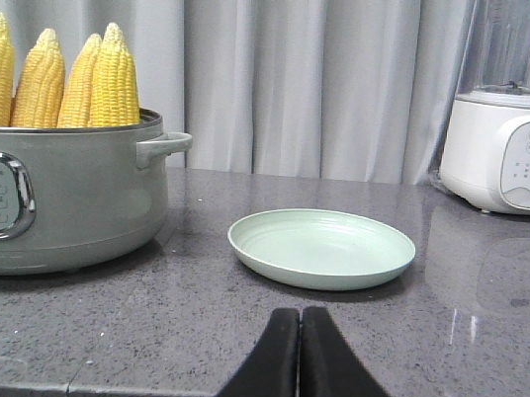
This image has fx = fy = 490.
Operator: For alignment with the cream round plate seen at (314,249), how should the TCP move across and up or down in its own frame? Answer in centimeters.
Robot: The in-plane displacement from the gripper axis to the cream round plate seen at (314,249) amounts to 1.8 centimeters right and 15.4 centimeters down.
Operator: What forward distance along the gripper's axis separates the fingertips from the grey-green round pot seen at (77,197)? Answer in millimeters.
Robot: Approximately 293 millimeters.
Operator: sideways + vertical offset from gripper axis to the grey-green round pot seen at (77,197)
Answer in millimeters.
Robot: Move the gripper 185 millimeters left and 58 millimeters down.
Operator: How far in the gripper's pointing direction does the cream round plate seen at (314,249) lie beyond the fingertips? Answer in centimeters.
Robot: Approximately 39.7 centimeters.
